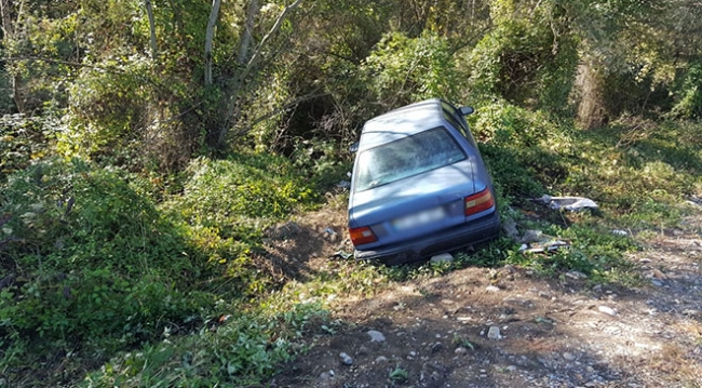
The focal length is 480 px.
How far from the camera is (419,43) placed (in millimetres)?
9555

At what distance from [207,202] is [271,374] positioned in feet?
14.1

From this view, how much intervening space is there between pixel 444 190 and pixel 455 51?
8196 millimetres

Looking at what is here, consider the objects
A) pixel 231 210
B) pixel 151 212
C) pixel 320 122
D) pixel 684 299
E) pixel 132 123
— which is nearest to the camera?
pixel 684 299

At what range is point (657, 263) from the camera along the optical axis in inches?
193

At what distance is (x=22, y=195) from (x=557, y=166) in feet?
26.9

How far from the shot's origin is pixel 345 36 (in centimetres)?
1145

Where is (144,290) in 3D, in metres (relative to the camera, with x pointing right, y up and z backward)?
(-1.95, -0.90, -4.50)

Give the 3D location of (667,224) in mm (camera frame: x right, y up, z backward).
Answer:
(4198, -400, -6324)

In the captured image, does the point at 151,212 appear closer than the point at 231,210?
Yes

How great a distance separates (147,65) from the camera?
7895 mm

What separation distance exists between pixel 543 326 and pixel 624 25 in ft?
36.3

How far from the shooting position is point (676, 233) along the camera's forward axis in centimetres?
600

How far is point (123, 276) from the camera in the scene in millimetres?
4898

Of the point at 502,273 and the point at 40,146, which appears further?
the point at 40,146

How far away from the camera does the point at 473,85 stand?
11.5 m

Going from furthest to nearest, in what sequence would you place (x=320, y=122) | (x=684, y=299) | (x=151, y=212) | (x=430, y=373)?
(x=320, y=122)
(x=151, y=212)
(x=684, y=299)
(x=430, y=373)

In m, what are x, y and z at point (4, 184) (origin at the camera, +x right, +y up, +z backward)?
(-4.26, 0.12, -5.88)

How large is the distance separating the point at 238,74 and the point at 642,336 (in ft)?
24.9

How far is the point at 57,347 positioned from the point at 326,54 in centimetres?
836

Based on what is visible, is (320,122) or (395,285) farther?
(320,122)

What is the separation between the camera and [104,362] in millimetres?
3916

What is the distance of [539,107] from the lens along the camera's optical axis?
39.6ft
